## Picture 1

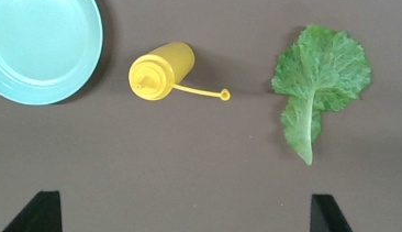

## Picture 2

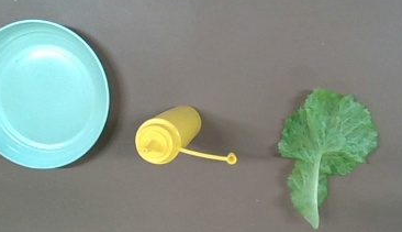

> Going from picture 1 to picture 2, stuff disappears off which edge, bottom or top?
bottom
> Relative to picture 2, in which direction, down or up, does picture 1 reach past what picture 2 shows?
down
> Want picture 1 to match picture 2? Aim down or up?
up
